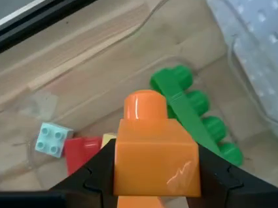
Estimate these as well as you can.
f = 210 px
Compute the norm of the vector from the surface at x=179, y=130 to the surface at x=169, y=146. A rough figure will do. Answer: 2 cm
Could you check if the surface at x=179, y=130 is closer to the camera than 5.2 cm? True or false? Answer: false
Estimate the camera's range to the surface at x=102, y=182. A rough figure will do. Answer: 6 cm
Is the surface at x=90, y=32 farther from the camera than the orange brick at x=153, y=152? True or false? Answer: true
